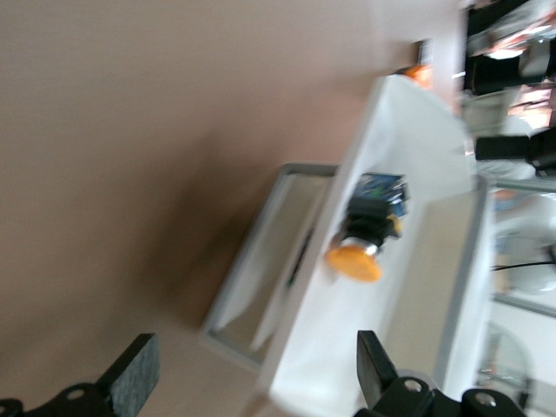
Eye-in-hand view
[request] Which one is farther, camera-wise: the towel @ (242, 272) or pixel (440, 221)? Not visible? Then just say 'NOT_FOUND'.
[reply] NOT_FOUND
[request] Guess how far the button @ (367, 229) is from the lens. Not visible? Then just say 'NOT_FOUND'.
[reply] around 26.7 centimeters
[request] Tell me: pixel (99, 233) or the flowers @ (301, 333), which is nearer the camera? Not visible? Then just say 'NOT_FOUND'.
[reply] NOT_FOUND
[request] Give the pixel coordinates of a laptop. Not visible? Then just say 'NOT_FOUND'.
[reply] NOT_FOUND
